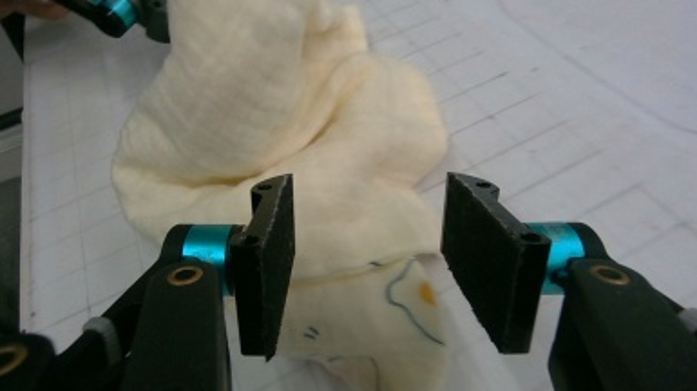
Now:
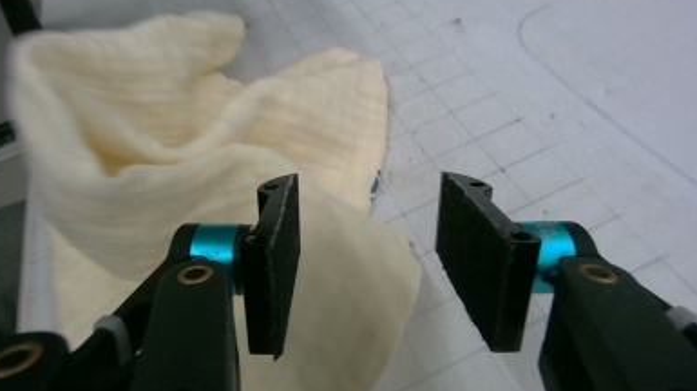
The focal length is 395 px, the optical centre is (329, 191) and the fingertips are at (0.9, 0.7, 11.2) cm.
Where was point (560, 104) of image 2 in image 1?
[540, 59]
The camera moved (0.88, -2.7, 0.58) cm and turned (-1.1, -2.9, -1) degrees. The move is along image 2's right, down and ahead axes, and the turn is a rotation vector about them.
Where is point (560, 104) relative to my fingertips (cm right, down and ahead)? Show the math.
Match in image 1: (540, 59)
Lens distortion: small
Corrected for the turn = (540, 59) rotated by (1.1, 2.9, 1) degrees = (570, 51)
Disparity in y = 51 - 104 = -53 px
Pixels from centre = 51 - 191 = -140 px
Depth = (focal length * move down - pixels from centre * move ahead) / disparity = (395 * (-2.7) - (-140) * 0.58) / (-53) = (-1066.5 - (-81.2)) / (-53) = -985.3 / (-53) = 18.6 cm
Right of the camera ≈ 11.0 cm
Down from the camera ≈ -4.2 cm
Offset = (right, down, depth) - fingertips = (11.0, -4.2, 18.6) - (0.9, 0.7, 11.2) = (10.1, -4.9, 7.4) cm
Would closing now pinch that exact spot? no
